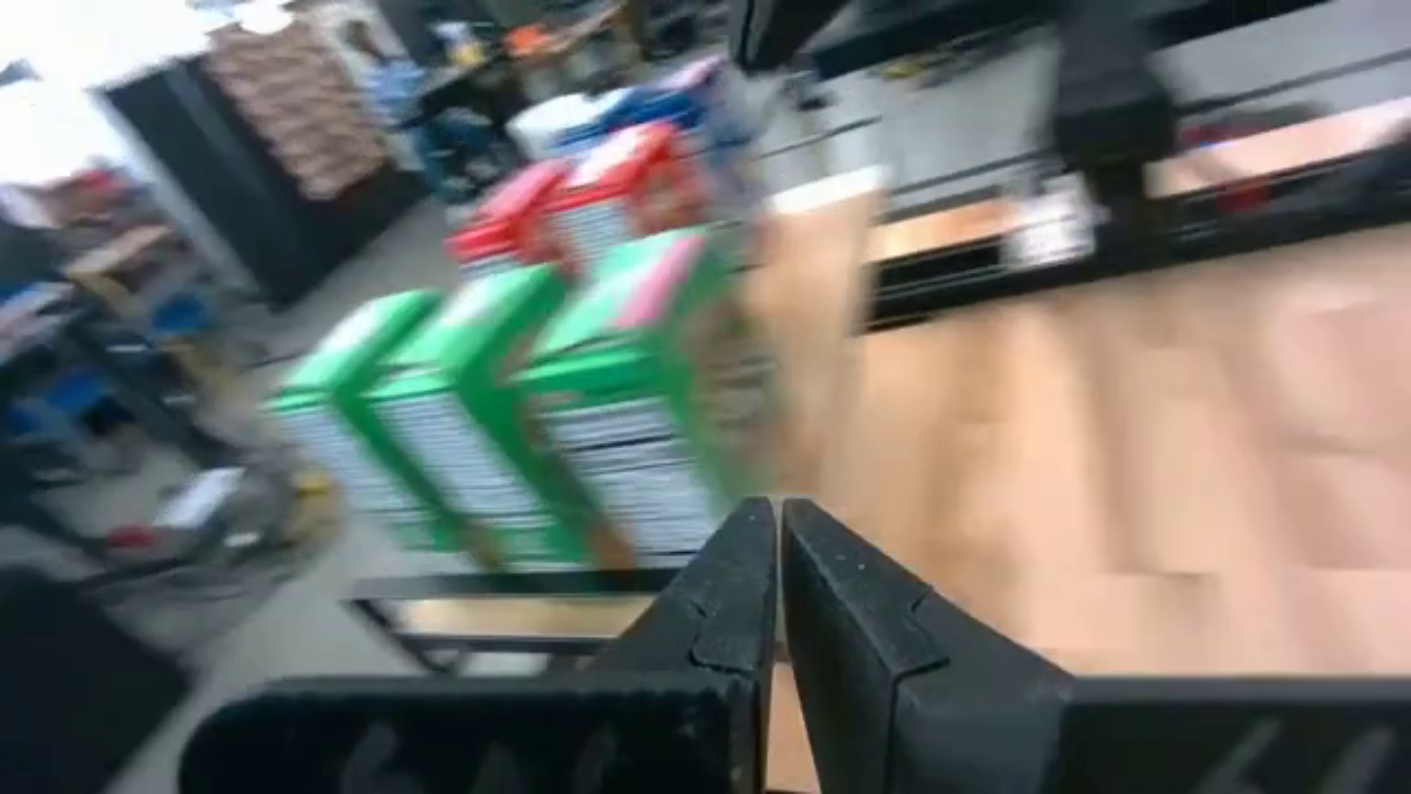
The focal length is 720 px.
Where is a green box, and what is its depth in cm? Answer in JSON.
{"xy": [649, 376], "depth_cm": 19.0}
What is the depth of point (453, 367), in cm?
23.0
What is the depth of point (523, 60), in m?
4.280
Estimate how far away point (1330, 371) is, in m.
0.408
